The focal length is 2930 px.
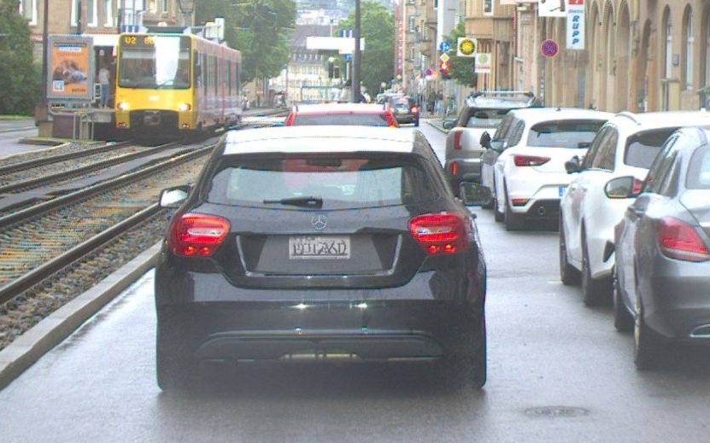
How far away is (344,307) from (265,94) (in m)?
1.15

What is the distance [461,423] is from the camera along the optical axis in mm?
14685

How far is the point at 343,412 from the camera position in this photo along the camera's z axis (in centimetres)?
1487

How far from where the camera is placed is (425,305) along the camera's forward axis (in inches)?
584

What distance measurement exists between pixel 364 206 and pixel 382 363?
2.61ft

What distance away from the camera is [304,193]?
48.7ft

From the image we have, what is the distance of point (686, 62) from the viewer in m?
62.5

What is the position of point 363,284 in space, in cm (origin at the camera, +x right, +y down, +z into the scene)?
(5, 32, 1490)

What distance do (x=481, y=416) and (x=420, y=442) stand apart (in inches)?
16.3

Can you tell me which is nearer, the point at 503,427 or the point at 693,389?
the point at 503,427

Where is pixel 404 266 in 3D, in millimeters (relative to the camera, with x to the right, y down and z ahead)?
(254, 229, 14904)

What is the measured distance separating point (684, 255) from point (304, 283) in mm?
4231

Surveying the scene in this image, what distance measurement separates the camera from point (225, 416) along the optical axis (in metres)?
14.8

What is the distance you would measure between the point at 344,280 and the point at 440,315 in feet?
1.71

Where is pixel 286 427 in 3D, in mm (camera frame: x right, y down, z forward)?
(-339, 1010, 14518)

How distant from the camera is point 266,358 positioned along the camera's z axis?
14822 millimetres

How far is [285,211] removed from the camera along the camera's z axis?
14.9 m

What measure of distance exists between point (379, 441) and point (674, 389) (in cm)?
191

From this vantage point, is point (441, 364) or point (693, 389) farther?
point (693, 389)

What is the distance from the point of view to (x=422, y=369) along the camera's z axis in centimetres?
1527
